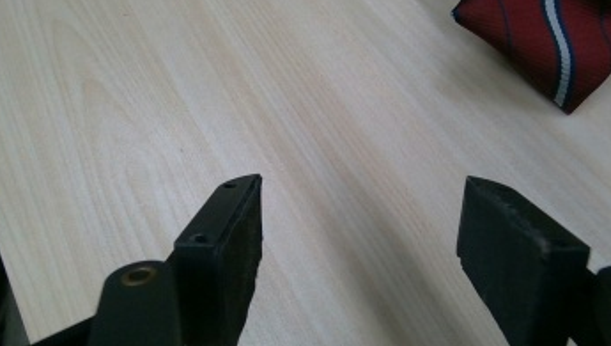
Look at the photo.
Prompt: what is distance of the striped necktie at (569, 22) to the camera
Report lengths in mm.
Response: 131 millimeters

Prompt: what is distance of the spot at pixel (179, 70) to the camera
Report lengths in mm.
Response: 182 millimeters

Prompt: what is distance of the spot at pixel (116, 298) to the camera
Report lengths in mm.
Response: 63 millimeters

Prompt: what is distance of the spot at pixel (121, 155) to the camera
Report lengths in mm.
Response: 178 millimeters

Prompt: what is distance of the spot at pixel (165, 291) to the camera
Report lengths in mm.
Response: 64 millimeters

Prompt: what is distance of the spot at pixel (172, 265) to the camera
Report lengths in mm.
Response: 71 millimeters

